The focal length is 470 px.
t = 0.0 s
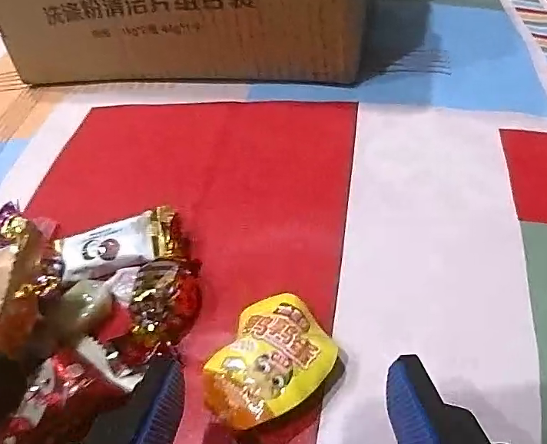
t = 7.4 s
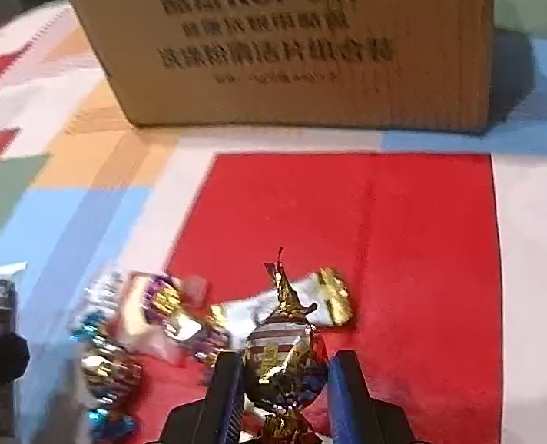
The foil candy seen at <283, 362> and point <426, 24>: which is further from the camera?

point <426, 24>

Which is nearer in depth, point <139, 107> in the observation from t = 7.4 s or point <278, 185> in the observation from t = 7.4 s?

point <278, 185> in the observation from t = 7.4 s

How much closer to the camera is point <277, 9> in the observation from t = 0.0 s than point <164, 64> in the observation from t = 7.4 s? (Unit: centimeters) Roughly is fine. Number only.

5

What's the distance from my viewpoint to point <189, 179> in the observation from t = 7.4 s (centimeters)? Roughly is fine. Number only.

27

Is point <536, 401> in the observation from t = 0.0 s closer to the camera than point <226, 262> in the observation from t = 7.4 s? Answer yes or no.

yes

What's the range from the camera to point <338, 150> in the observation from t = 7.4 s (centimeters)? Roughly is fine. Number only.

26

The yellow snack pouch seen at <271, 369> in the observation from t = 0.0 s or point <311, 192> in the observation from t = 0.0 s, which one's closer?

yellow snack pouch seen at <271, 369> in the observation from t = 0.0 s

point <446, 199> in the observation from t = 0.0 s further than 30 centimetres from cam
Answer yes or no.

no

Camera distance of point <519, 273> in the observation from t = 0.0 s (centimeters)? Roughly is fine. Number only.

16

